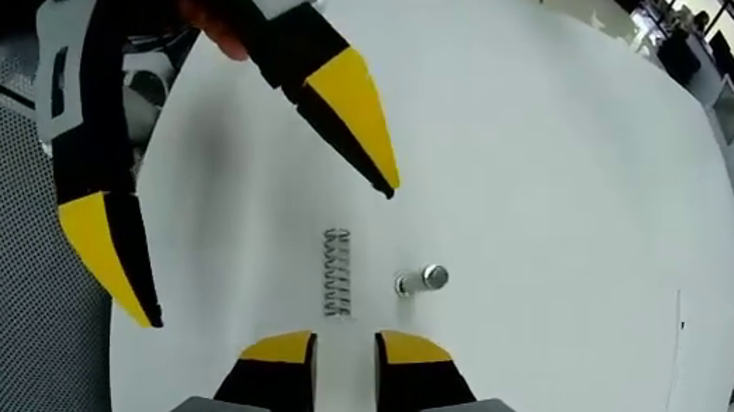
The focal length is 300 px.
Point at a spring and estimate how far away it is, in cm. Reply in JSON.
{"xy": [338, 238], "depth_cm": 18.6}
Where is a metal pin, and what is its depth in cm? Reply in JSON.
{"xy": [430, 279], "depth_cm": 11.9}
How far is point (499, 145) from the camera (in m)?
0.211
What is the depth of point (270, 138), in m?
0.214
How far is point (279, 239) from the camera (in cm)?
18.6
